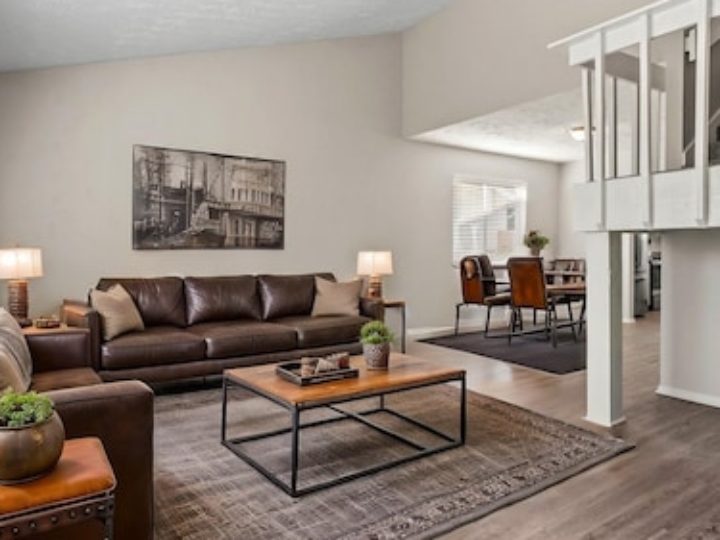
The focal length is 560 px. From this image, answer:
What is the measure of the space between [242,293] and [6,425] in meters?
3.72

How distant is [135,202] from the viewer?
16.5 feet

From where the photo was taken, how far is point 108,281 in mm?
4715

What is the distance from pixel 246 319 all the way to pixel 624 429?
10.5 ft

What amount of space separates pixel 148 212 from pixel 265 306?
1.32 metres

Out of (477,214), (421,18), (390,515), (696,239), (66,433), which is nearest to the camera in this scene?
(66,433)

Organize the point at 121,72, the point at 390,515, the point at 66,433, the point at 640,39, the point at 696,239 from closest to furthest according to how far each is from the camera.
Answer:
1. the point at 66,433
2. the point at 390,515
3. the point at 640,39
4. the point at 696,239
5. the point at 121,72

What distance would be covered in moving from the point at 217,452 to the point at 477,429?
147 cm

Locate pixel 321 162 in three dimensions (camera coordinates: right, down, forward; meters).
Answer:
(-0.40, -1.15, 6.03)

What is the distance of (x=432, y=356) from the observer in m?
5.57

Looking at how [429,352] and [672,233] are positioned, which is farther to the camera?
[429,352]

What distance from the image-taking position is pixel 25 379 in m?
2.48

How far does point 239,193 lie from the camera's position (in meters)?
5.50

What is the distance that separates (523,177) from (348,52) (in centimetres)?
323

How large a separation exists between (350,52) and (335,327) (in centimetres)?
313

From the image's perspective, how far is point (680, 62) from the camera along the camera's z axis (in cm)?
389

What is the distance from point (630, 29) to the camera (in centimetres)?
311

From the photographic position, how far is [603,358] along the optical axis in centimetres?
333

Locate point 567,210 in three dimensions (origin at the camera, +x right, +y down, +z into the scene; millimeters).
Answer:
(3208, -923, 8501)

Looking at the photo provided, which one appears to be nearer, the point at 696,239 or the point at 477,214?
the point at 696,239

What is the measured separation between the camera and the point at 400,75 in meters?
6.55

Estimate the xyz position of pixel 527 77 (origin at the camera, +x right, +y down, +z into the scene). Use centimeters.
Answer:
(151, -173, 496)

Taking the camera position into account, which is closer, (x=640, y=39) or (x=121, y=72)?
(x=640, y=39)
